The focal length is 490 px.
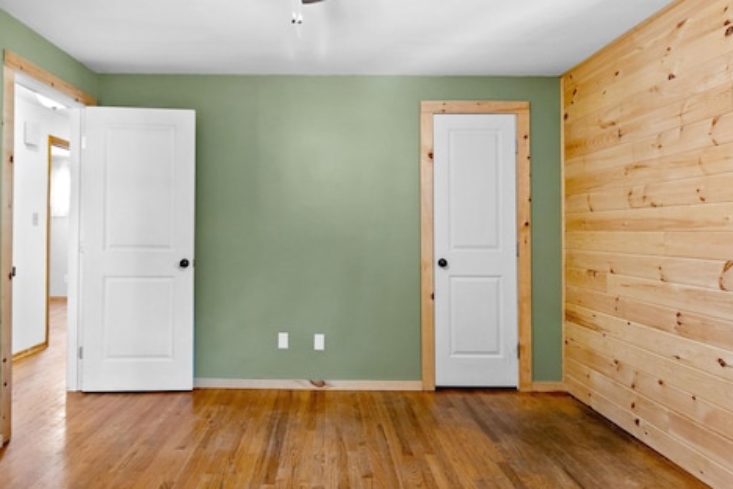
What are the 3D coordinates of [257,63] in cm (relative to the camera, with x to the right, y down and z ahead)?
(-79, -130, 340)

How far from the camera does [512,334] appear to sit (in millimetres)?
3802

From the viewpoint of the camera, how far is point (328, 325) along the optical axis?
147 inches

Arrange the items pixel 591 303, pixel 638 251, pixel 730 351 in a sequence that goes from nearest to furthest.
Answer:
pixel 730 351 < pixel 638 251 < pixel 591 303

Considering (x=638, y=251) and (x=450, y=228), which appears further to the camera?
(x=450, y=228)

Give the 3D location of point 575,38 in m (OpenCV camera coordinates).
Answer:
(1.28, -1.28, 3.06)

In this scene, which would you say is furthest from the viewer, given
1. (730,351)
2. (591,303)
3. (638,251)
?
(591,303)

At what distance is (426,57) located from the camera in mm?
3334

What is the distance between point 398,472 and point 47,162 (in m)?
4.53

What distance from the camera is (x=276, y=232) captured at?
3701 mm

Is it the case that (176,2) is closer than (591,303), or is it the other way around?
(176,2)

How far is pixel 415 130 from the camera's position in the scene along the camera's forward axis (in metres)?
3.74

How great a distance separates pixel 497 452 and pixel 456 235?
5.17ft

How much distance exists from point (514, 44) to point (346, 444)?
8.67 ft

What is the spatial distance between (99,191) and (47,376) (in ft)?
5.37

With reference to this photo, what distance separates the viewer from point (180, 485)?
7.42 feet

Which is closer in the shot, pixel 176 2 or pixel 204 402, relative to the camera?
pixel 176 2

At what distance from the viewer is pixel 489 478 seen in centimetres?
244

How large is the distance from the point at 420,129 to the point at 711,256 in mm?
2024

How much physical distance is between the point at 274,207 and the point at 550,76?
2338 millimetres

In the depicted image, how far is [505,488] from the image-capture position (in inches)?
92.8

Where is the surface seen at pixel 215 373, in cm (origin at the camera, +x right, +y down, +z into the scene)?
(-116, 99, 367)

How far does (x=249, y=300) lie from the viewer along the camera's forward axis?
3691mm
